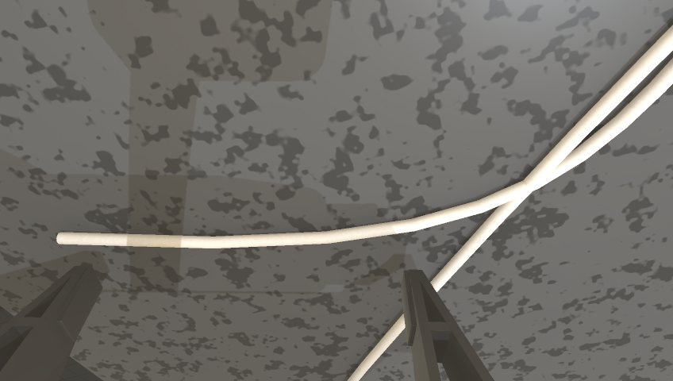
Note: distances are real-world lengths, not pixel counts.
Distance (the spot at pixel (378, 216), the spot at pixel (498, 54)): 0.06 m.
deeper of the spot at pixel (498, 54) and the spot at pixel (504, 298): The spot at pixel (504, 298).
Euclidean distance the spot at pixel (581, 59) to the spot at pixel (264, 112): 0.07 m.
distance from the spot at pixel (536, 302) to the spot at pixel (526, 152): 0.07 m.
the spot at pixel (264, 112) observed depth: 0.11 m.
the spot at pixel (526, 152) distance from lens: 0.12 m.
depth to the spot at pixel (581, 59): 0.10 m.
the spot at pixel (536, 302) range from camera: 0.16 m.
